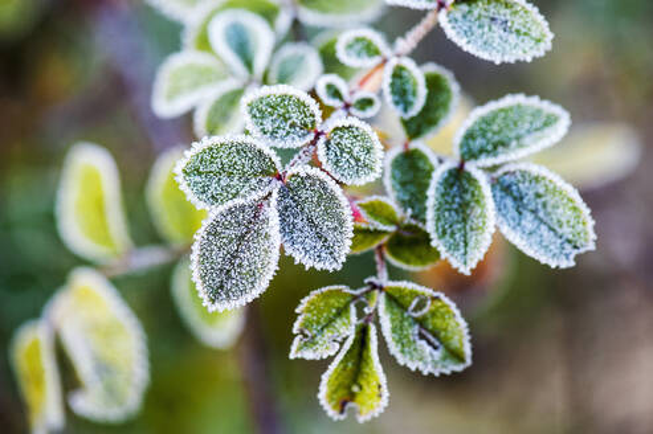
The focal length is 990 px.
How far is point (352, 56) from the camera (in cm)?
14.4
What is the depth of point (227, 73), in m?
0.16
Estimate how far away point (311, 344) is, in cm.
13.0
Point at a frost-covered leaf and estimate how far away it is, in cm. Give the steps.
Location: (101, 347)
Edges: (80, 269), (121, 420)
Apparent size = sqrt((121 - 80)**2 + (420 - 269)**2) = 156 px
Actual size ~ 2.8 cm
Depth = focal length * actual size / apparent size = 990 * 2.8 / 156 = 17.8 cm
